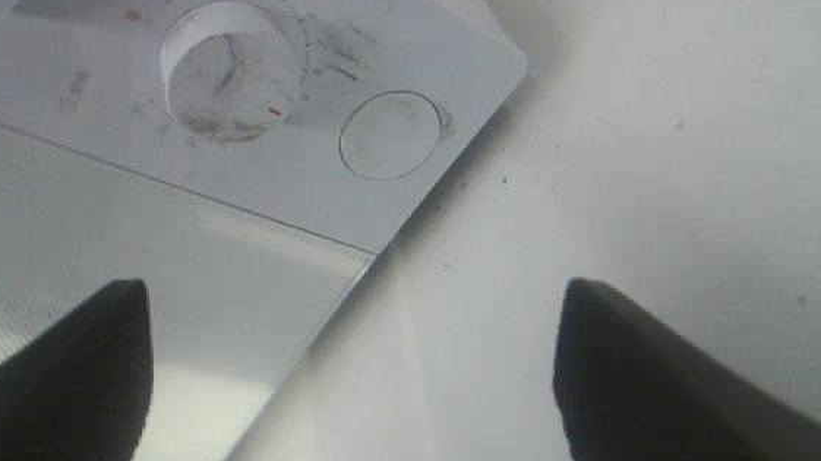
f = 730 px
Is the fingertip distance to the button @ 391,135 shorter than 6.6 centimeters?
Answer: no
